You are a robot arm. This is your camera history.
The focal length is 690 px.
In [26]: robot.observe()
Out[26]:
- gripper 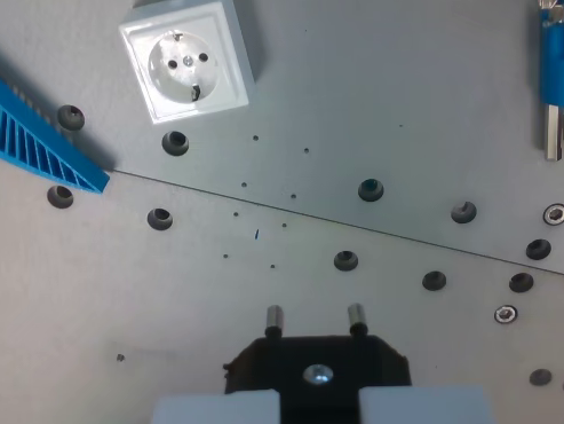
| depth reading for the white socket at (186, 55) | 41.7 centimeters |
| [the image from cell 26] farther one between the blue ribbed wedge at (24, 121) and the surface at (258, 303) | the surface at (258, 303) |
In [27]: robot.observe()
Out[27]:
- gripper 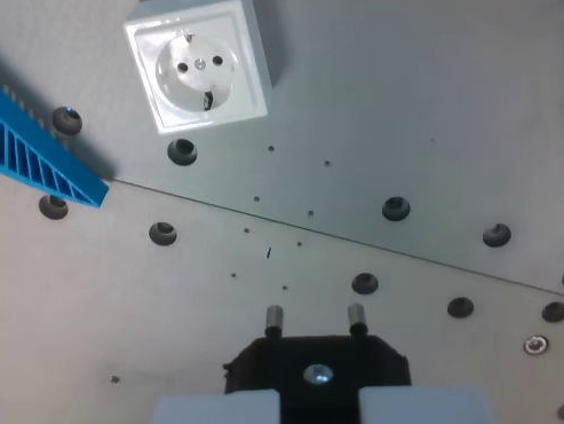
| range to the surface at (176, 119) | 37.0 centimeters |
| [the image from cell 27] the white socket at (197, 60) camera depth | 37.0 centimeters |
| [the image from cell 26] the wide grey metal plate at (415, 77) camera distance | 45.5 centimeters |
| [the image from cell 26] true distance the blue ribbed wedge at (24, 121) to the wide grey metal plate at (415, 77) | 24.9 centimeters |
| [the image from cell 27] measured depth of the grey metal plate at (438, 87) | 40.8 centimeters |
